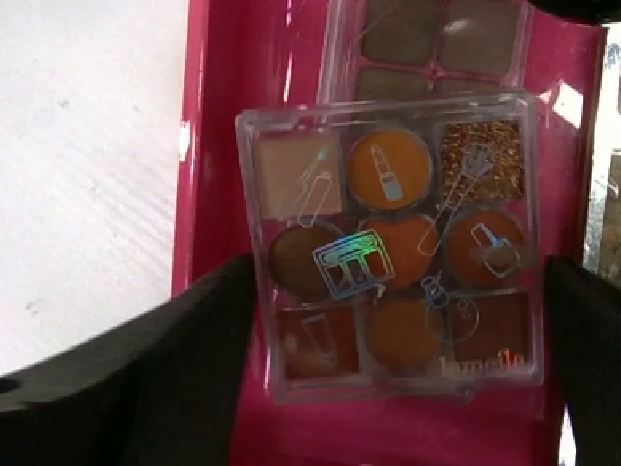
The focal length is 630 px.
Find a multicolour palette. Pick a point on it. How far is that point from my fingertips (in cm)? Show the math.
Where the fingertips would meet: pixel (396, 275), depth ≈ 14.9 cm
Multicolour palette: pixel (391, 211), depth ≈ 14.3 cm
Forward = object depth − fingertip depth = 14.3 − 14.9 = -0.6 cm
Right of the fingertips ≈ -0.1 cm
Down from the fingertips ≈ -1.5 cm
Straight-line distance = √(forward² + right² + down²) = √((-0.6)² + (-0.1)² + (-1.5)²) = 1.6 cm
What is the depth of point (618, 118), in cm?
16.2
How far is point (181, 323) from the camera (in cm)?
10.2
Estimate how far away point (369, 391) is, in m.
0.149
